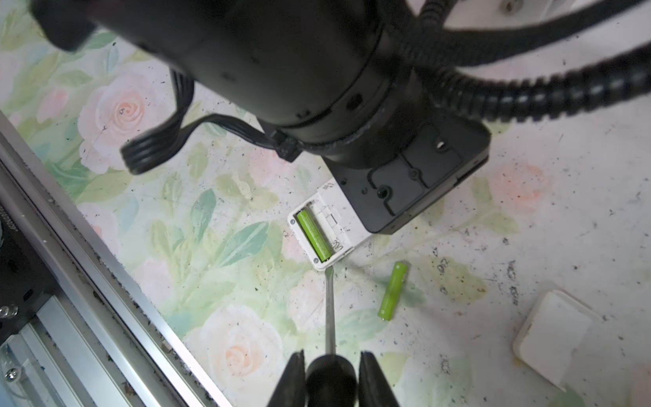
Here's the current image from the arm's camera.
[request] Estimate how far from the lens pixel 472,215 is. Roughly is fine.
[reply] 9 inches
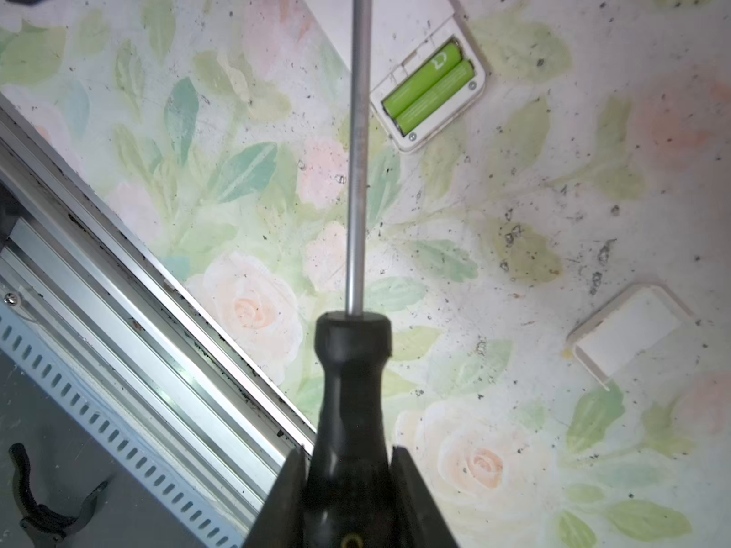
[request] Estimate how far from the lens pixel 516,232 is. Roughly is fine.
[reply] 7 inches
